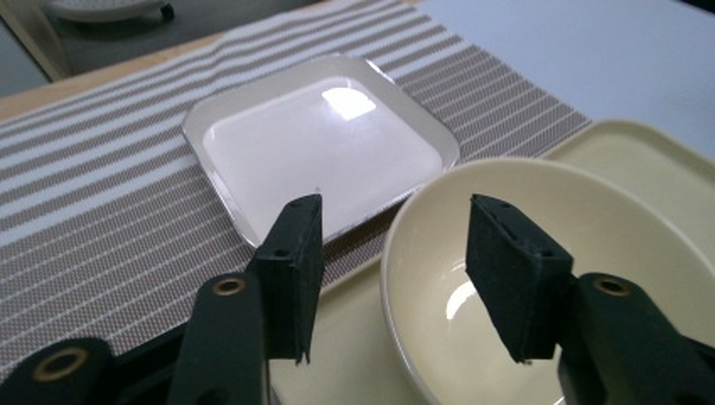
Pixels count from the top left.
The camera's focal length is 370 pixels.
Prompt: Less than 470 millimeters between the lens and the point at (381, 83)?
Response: Yes

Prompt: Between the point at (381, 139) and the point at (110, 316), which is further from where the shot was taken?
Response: The farther one is the point at (381, 139).

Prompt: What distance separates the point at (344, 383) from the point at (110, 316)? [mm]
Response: Best guess: 125 millimeters.

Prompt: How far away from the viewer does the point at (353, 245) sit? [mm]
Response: Somewhere near 211 millimeters.

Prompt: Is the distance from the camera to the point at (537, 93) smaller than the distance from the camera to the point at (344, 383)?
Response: No

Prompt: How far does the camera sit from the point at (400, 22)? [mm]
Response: It's 368 millimeters away.

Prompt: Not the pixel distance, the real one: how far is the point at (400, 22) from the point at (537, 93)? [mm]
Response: Roughly 154 millimeters in a straight line.

